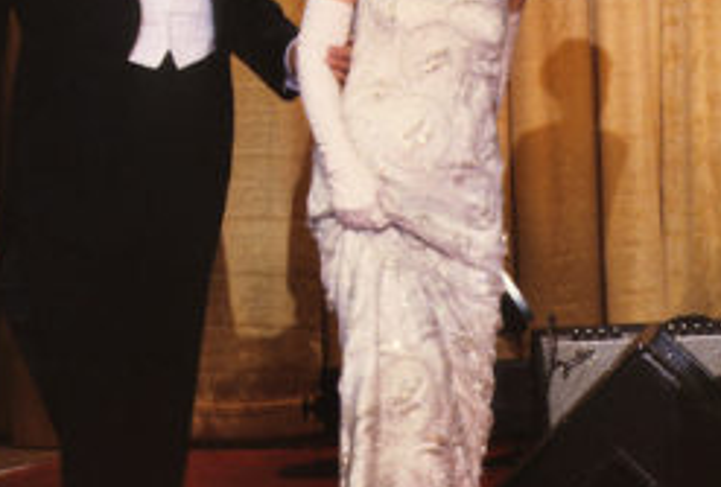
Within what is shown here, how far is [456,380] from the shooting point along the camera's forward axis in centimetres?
294

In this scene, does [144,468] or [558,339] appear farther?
[558,339]

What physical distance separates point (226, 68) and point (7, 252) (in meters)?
0.52

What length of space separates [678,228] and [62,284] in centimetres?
390

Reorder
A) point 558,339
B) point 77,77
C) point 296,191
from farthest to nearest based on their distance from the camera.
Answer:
1. point 296,191
2. point 558,339
3. point 77,77

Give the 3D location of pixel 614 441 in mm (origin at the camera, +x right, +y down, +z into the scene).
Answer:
(537, 419, 3426)

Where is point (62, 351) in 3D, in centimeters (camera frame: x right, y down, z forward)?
(-52, 19, 280)

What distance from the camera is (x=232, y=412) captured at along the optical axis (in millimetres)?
6128

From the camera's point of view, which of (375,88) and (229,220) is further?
(229,220)

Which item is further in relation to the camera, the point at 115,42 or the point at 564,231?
the point at 564,231

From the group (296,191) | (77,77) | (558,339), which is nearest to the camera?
(77,77)

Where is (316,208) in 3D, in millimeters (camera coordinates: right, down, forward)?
(-81, -65, 2918)

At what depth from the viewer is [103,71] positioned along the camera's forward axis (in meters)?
2.77

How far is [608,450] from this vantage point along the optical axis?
11.2 feet

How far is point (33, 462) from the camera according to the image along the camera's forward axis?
578 cm

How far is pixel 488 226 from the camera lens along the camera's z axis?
2946 millimetres

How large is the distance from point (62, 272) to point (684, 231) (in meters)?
3.91

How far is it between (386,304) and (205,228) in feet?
1.16

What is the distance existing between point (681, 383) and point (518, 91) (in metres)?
2.98

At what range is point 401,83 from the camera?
9.39 ft

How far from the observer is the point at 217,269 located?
6140 mm

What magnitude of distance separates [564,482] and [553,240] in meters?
2.88

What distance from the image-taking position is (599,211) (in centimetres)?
629
